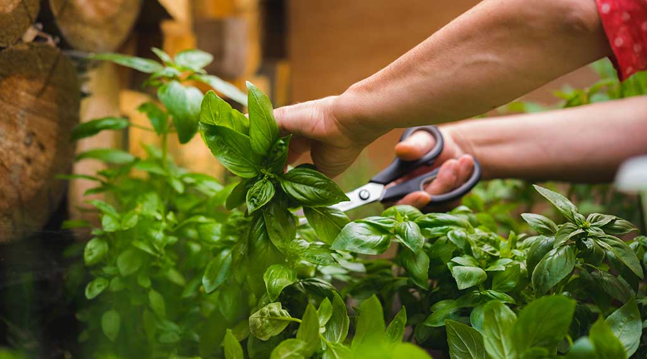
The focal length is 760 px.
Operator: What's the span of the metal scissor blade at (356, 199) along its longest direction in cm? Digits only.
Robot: 9.2
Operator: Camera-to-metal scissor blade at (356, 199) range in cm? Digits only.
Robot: 75.4
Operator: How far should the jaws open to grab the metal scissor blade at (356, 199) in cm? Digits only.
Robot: 1.7
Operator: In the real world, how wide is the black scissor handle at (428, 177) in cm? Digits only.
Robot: 3.3
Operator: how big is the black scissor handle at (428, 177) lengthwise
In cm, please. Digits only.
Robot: 10.3
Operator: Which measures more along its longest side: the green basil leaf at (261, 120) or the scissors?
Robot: scissors
